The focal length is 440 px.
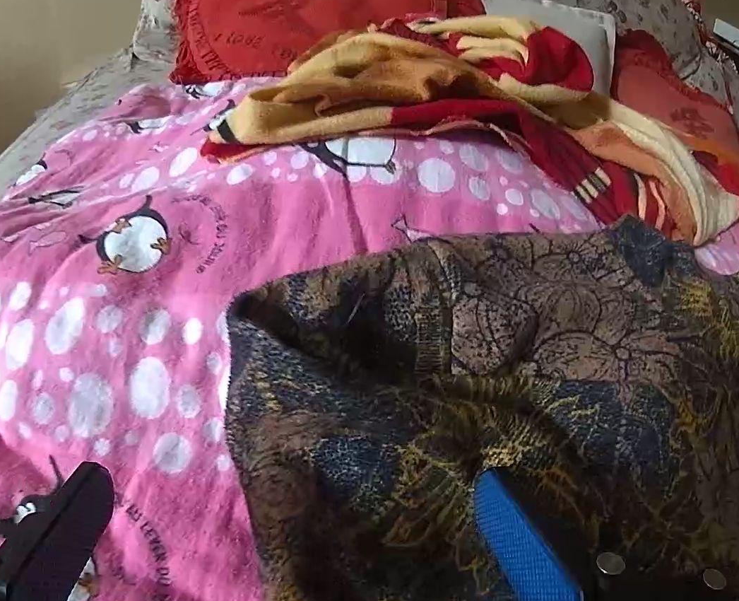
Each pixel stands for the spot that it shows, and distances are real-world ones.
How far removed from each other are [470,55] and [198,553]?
0.991ft

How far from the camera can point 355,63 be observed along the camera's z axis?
223mm

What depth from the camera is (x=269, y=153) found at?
0.204m

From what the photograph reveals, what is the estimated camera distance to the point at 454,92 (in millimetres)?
214

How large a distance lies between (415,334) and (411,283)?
0.016 meters

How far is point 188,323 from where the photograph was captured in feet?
0.478

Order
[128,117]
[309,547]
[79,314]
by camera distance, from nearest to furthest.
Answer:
[309,547] < [79,314] < [128,117]

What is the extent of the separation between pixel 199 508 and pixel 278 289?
0.075m

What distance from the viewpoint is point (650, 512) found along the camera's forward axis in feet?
0.386

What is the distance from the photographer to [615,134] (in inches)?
9.50

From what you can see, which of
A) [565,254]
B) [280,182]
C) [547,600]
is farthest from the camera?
[280,182]

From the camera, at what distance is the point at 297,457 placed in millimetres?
118

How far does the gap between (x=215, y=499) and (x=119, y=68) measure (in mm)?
729

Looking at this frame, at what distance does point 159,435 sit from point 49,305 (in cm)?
7.5

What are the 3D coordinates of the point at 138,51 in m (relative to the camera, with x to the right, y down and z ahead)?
(-0.377, -0.459, 0.599)

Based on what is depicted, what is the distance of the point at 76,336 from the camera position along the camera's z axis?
0.443ft

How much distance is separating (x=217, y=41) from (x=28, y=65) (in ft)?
2.766

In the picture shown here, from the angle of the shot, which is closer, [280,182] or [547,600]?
[547,600]

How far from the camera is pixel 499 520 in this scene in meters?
0.093

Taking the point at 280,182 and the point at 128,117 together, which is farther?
the point at 128,117

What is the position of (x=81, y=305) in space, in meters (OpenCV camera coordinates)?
(-0.110, -0.001, 0.141)

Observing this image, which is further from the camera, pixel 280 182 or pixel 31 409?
pixel 280 182

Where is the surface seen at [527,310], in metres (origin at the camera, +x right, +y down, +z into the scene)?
(0.053, 0.002, 0.140)
